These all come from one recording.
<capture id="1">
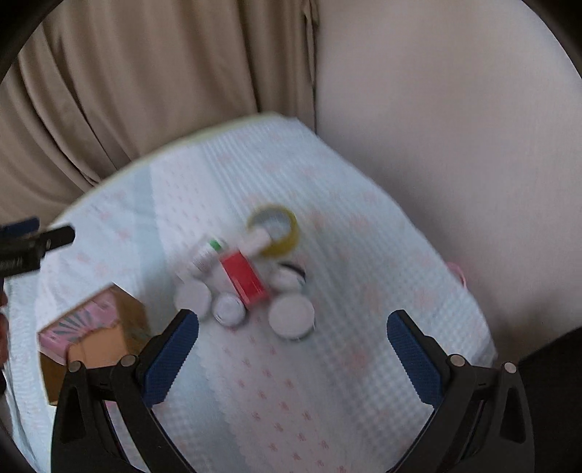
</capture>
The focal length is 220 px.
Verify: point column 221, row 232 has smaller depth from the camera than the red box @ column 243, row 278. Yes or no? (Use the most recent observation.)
no
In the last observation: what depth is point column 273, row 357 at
31.9 cm
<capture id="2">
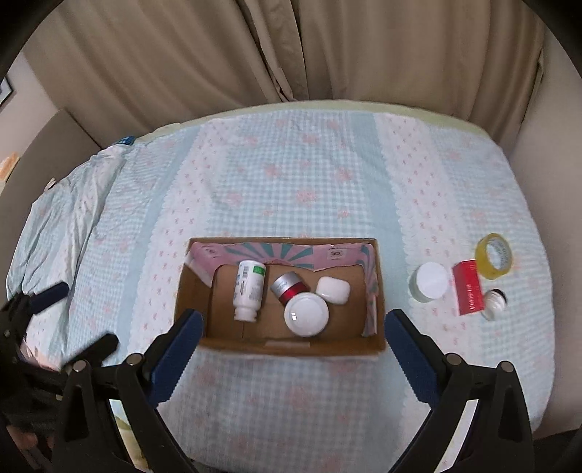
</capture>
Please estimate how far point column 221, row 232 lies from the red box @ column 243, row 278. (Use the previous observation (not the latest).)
14.2 cm
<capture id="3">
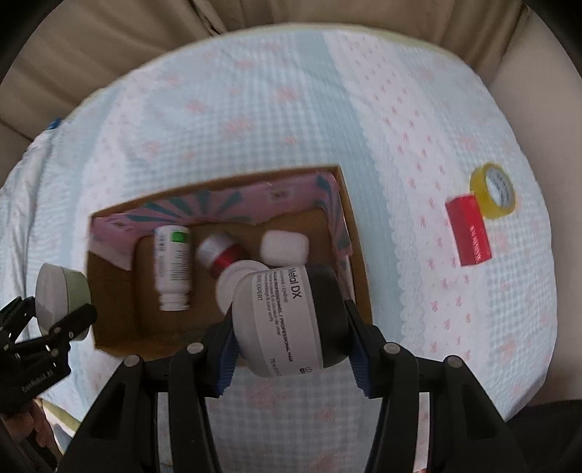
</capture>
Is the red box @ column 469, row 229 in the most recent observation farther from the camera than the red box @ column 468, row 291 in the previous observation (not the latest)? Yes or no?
no
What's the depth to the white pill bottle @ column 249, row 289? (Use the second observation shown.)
36.1 cm
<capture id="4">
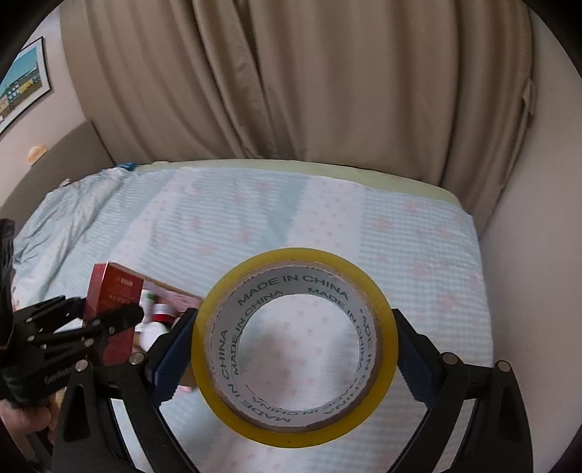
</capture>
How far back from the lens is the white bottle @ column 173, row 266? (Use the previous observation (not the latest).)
23.5 cm
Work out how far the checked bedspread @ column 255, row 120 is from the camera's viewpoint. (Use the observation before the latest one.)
31.0 cm
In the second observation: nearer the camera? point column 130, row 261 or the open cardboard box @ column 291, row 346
the open cardboard box @ column 291, row 346
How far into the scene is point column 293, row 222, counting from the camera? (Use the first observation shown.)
41.1 cm
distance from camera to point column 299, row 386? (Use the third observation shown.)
24.2 cm
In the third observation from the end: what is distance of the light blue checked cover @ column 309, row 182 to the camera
48.5 cm
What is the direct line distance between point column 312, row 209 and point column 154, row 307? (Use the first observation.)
38.6 cm
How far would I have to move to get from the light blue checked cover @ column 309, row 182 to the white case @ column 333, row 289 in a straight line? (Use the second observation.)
25.0 cm
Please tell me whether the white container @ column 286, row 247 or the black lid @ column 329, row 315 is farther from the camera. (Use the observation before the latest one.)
the white container
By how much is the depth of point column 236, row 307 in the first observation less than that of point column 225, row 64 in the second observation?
21.0 cm
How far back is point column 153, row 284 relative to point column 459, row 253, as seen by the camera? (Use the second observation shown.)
7.2 cm
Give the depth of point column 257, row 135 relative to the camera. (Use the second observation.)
57.9 cm
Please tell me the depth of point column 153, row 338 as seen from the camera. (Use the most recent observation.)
35.3 cm
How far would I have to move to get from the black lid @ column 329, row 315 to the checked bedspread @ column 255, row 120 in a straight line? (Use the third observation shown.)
33.1 cm
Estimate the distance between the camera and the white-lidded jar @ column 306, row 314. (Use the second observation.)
32.5 cm
